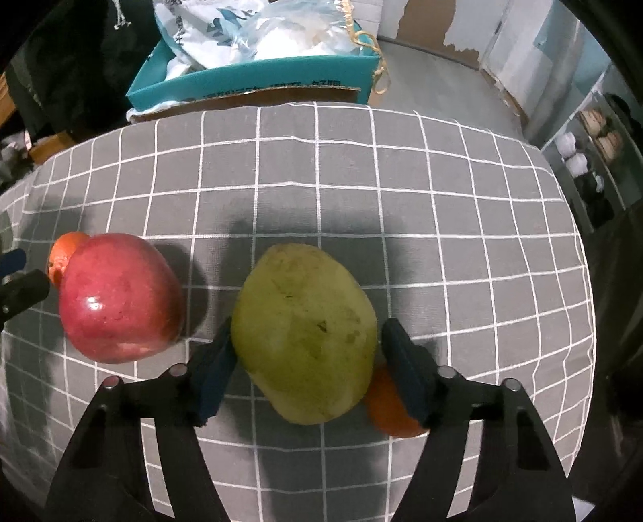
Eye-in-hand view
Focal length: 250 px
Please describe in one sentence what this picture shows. A gripper with two dark fingers is positioned over a round table covered with a grey and white checked cloth, on which rest a large yellow-green fruit, a red fruit and smaller orange fruits, with a teal box holding plastic bags behind them.
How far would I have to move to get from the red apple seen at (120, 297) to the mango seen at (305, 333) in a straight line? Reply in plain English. About 7.5 cm.
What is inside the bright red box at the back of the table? The box is teal rather than red, and it holds plastic bags.
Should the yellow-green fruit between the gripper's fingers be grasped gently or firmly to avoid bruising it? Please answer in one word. Gently
